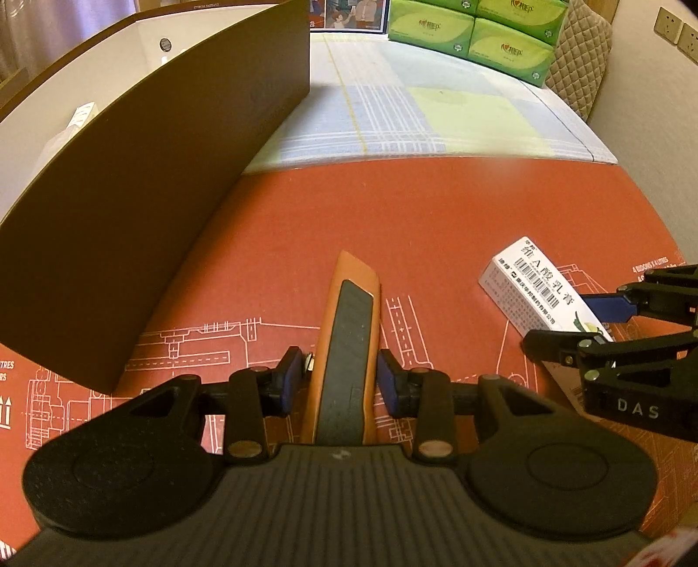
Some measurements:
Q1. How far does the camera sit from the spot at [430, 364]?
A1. The spot at [430, 364] sits about 0.169m away.

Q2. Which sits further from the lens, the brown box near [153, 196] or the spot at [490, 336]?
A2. Looks like the spot at [490, 336].

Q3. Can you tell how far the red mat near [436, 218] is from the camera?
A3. It's about 0.226m away.

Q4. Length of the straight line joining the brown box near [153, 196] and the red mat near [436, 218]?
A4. I get 0.187m.

